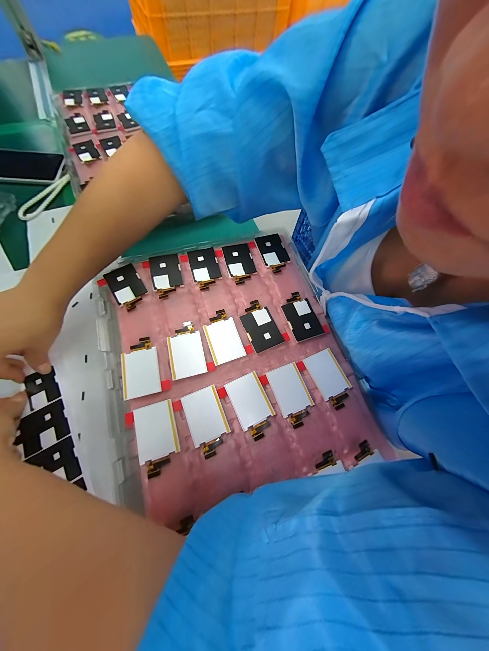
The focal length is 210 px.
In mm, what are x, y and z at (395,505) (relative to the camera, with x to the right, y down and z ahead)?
(55, 66, 76)

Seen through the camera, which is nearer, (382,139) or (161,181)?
(382,139)

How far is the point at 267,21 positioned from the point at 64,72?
95.7cm

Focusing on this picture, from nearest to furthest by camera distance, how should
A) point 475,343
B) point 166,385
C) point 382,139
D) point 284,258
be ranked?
point 475,343, point 382,139, point 166,385, point 284,258

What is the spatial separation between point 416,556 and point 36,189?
621 mm

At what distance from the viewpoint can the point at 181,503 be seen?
0.17 metres

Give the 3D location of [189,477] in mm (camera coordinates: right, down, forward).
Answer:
(-48, 133, 181)

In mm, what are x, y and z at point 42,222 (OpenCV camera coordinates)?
(-337, -171, 346)

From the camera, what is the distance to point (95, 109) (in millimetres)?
390

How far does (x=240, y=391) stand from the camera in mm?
211

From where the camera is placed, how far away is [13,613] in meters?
0.10

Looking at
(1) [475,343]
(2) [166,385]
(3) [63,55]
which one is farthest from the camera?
(3) [63,55]

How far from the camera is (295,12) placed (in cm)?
93.0

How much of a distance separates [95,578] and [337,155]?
0.31 meters

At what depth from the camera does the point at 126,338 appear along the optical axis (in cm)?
22.1

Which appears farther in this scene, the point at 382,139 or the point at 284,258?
the point at 284,258

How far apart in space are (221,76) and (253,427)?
0.30 m

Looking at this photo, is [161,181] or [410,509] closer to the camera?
[410,509]

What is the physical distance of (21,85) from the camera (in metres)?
0.59

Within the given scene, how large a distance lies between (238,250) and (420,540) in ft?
0.89

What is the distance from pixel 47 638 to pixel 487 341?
22.6 centimetres

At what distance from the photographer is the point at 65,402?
0.26 metres

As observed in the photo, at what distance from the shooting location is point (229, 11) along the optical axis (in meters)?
0.85
